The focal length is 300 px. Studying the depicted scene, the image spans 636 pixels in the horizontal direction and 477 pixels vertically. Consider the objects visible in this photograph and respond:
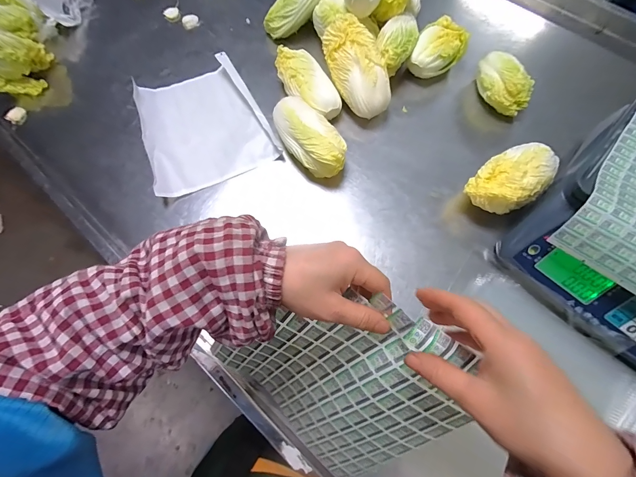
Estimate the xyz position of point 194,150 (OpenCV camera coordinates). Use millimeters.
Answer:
(-252, -179, 603)

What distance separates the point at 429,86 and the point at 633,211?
443 mm

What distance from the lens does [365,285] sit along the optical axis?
246 millimetres

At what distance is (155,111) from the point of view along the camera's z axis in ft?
2.050

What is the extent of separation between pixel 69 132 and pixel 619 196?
974 mm

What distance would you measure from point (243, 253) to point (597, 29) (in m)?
0.999

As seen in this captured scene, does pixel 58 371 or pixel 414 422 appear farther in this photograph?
pixel 414 422

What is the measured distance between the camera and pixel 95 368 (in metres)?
0.209

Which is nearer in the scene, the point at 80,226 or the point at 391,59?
the point at 80,226

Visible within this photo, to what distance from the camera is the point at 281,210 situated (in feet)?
1.918

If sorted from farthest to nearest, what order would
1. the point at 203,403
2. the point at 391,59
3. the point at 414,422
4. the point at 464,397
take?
the point at 203,403 > the point at 391,59 > the point at 414,422 > the point at 464,397

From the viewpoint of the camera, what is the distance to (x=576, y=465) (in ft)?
0.502

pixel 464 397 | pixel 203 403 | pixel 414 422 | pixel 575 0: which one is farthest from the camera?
pixel 203 403

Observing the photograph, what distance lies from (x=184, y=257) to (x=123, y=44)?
794 millimetres

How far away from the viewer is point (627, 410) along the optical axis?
1.445 feet

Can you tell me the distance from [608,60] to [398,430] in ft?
3.197

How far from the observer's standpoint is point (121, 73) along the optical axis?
2.218ft

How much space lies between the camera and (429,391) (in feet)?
0.889

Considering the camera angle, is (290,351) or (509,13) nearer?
(290,351)

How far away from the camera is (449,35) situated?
627mm

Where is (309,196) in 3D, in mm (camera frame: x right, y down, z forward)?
(-18, -82, 589)

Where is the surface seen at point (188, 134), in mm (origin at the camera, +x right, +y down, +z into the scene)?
(-272, -218, 619)

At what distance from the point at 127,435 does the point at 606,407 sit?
1.418 m
